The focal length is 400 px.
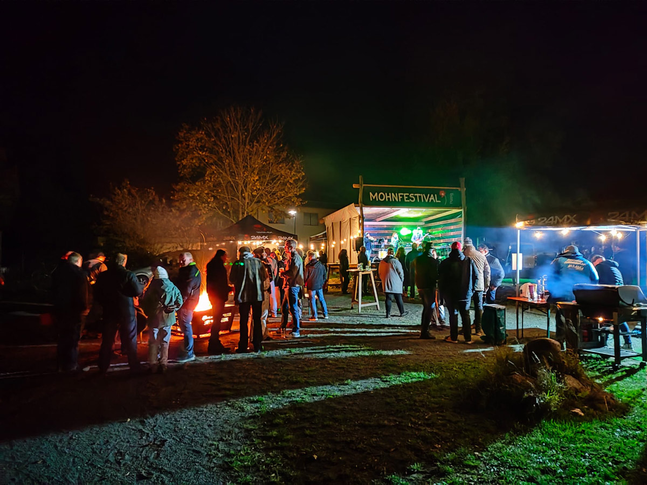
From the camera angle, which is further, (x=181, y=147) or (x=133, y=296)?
(x=181, y=147)

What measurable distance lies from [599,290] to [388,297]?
518 centimetres

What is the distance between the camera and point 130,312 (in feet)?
18.9

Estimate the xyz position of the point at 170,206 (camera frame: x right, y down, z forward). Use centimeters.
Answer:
(-1205, -283, 3145)

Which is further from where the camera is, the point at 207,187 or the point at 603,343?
the point at 207,187

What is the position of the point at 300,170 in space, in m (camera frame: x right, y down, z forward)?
(-1.48, -4.65, 25.80)

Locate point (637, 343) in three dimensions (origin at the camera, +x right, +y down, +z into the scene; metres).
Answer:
(6.13, 1.97, 7.79)

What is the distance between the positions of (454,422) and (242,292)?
402 cm

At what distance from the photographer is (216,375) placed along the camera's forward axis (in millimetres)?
5805

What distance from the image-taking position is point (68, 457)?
3.51 meters

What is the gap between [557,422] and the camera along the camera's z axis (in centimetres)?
398

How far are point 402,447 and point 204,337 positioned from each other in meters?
5.96

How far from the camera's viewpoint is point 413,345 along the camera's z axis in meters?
7.48

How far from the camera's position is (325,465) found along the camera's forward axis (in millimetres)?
3336

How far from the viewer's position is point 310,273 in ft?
33.1

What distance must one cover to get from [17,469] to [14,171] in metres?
30.9

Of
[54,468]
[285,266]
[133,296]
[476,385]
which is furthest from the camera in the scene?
[285,266]

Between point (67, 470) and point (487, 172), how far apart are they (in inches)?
1061

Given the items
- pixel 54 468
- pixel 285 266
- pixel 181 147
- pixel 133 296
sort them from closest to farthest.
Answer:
pixel 54 468
pixel 133 296
pixel 285 266
pixel 181 147

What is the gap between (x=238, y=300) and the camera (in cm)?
685

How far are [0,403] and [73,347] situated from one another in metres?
1.22

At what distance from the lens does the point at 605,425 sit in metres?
3.95

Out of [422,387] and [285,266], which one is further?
[285,266]
